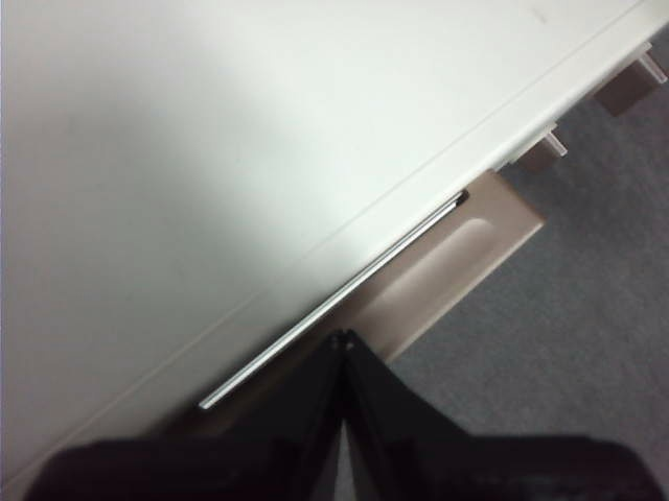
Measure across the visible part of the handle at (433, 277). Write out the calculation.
Actual span ≈ 2.3 cm
Endpoints: (407, 248), (456, 302)
Span in the image = √((456 − 407)² + (302 − 248)²) = 73 px
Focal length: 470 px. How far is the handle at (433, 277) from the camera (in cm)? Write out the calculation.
Distance from the camera = focal length × actual span / span in the image = 470 × 2.3 / 73 = 14.8 cm
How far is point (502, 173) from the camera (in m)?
0.39
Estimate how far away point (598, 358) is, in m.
0.36
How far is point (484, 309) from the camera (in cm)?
35.8
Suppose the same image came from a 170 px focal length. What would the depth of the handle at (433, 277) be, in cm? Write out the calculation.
Distance from the camera = focal length × actual span / span in the image = 170 × 2.3 / 73 = 5.4 cm
